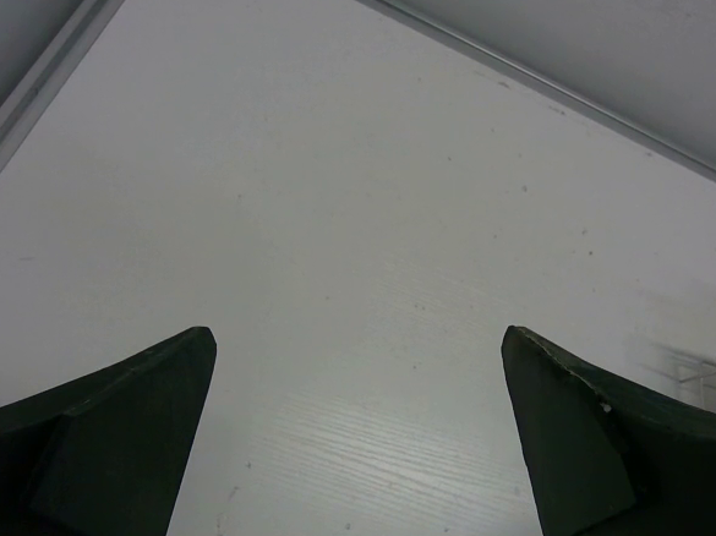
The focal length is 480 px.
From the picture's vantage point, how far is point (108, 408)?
0.09m

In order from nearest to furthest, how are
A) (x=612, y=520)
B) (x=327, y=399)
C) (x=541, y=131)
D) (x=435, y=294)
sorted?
1. (x=612, y=520)
2. (x=327, y=399)
3. (x=435, y=294)
4. (x=541, y=131)

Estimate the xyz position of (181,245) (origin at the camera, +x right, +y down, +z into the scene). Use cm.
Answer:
(-14.7, -1.9, 40.5)

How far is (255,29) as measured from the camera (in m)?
0.51

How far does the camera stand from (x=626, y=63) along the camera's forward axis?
61.4 centimetres

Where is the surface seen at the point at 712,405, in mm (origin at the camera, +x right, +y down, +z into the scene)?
(392, 152, 504)

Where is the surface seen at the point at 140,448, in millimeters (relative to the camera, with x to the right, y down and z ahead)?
(-48, 40, 105)

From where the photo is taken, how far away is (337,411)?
0.39 metres

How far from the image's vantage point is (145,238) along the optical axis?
0.40m

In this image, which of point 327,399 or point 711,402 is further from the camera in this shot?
point 711,402

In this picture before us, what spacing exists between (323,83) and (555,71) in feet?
1.11

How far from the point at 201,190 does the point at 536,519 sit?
0.41m

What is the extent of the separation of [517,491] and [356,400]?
6.53 inches

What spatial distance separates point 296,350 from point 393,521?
158 mm

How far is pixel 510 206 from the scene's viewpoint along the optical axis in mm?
522

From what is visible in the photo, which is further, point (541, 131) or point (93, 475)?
point (541, 131)

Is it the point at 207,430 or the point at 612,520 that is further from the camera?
the point at 207,430

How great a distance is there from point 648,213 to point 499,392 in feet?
1.07

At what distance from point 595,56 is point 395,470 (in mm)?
570

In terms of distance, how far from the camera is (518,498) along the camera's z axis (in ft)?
1.34

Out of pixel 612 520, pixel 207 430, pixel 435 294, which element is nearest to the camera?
pixel 612 520

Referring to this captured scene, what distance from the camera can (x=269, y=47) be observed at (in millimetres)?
506

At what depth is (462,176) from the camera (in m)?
0.52
